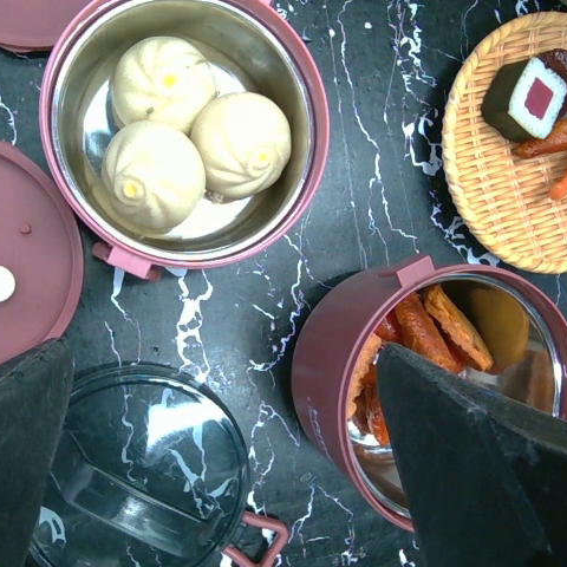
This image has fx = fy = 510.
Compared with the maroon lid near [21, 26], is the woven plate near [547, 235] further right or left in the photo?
Right.

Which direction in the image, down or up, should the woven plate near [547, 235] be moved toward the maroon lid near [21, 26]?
Up.

